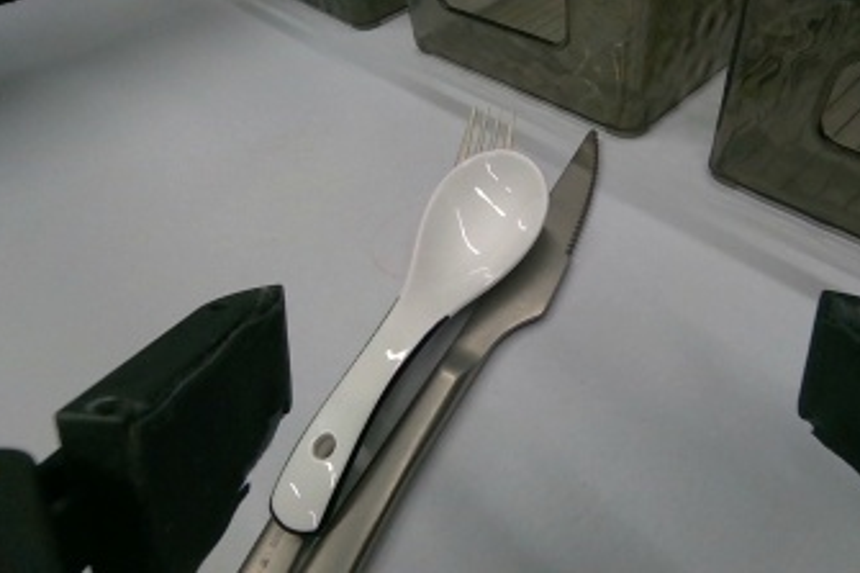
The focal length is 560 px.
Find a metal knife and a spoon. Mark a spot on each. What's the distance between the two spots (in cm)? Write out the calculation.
Metal knife: at (512, 307), depth ~ 18.1 cm
Spoon: at (481, 222), depth ~ 18.9 cm
Gap in the image plane ~ 3.0 cm
Depth gap = 18.9 - 18.1 = 0.8 cm
Straight-line distance = sqrt(gap in the image plane**2 + depth gap**2) = sqrt(3.0**2 + 0.8**2) = 3.1 cm
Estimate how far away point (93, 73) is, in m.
0.34
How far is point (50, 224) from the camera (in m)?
0.24
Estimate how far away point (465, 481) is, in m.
0.15
